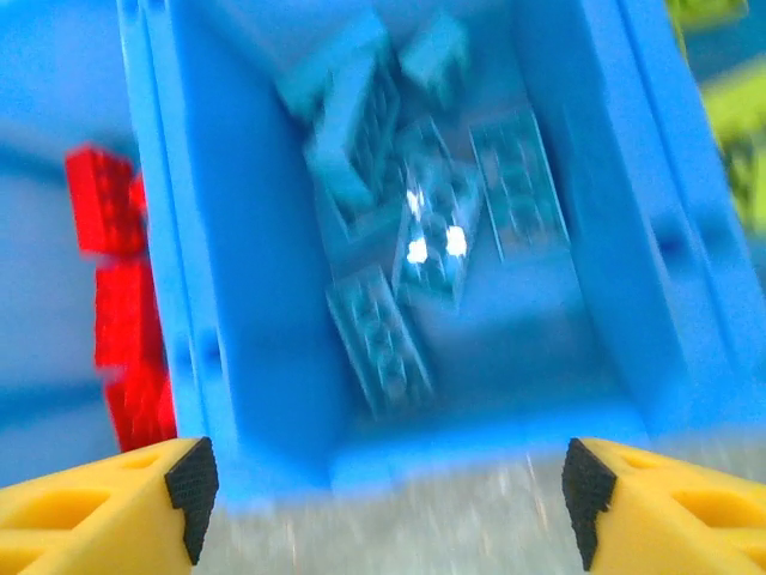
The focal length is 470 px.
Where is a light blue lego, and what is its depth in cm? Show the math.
Position in the image: (384, 353)
Opposite edges: (352, 277), (408, 410)
Apparent size = √((408 - 352)² + (410 - 277)²) = 144 px
Physical size ≈ 7.1 cm
Distance = focal length × physical size / apparent size = 470 × 7.1 / 144 = 23.2 cm
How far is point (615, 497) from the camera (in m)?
0.07
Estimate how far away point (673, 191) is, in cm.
12.4
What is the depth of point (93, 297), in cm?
29.0
